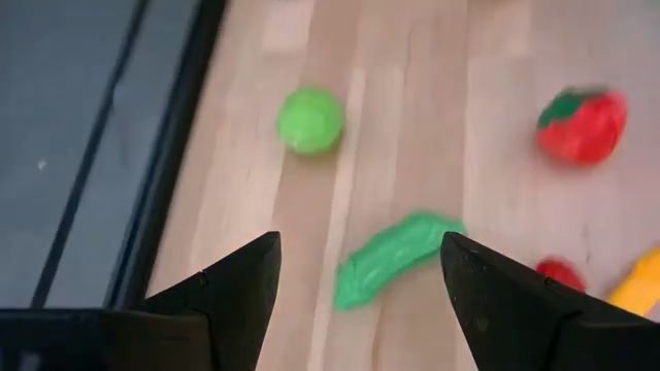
Q: Would you say the green fruit seen at (310, 117) is wider than 3.9 in?
A: no
Q: If someone slid the green fruit seen at (310, 117) over to the green pepper, would it travel up or down in the frame?
A: down
